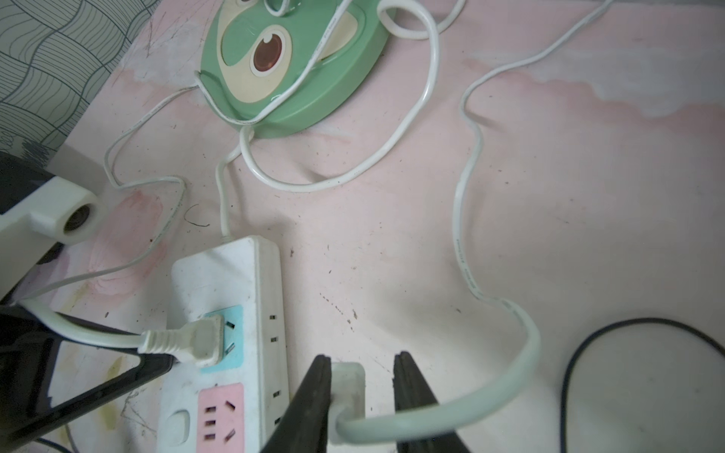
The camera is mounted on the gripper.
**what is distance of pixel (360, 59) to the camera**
19.9 cm

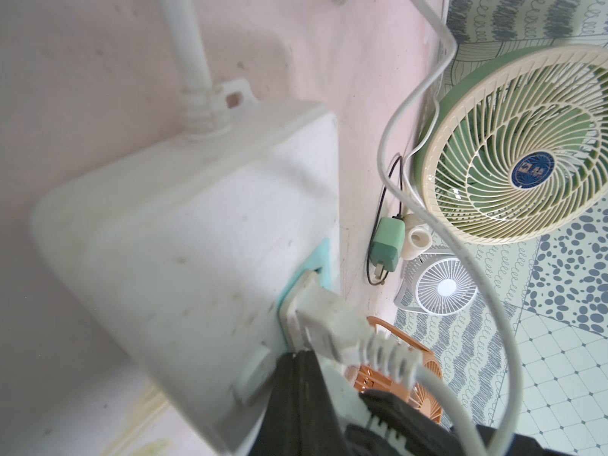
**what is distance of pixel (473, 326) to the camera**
67.0 cm

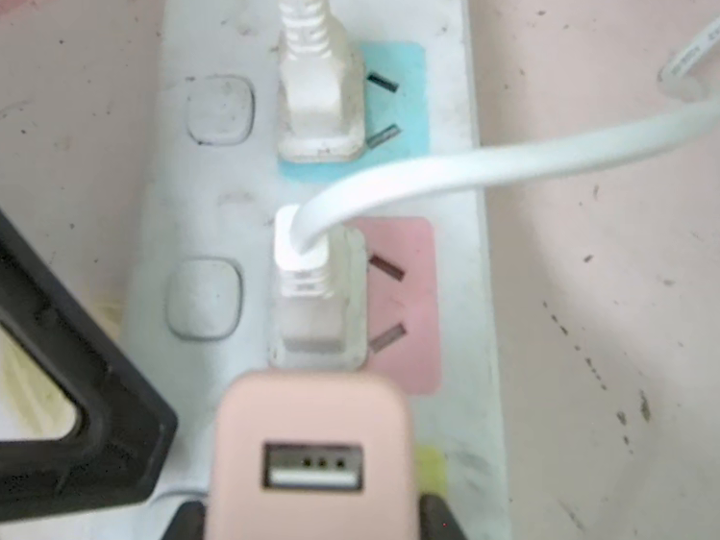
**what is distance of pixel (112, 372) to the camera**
11.2 cm

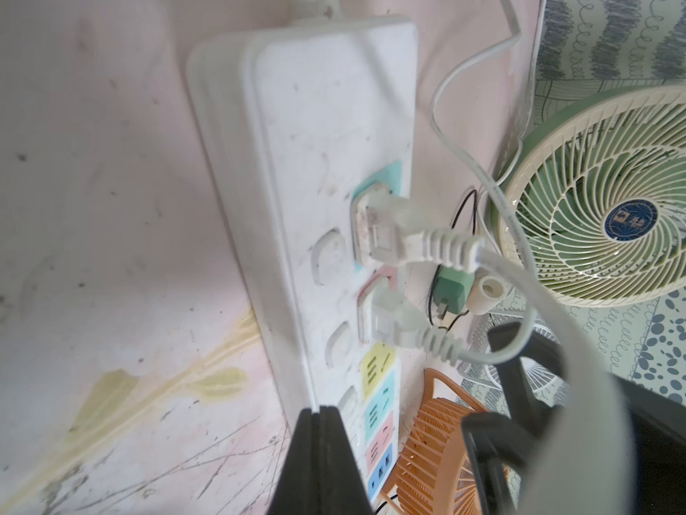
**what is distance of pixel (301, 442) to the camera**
7.8 cm

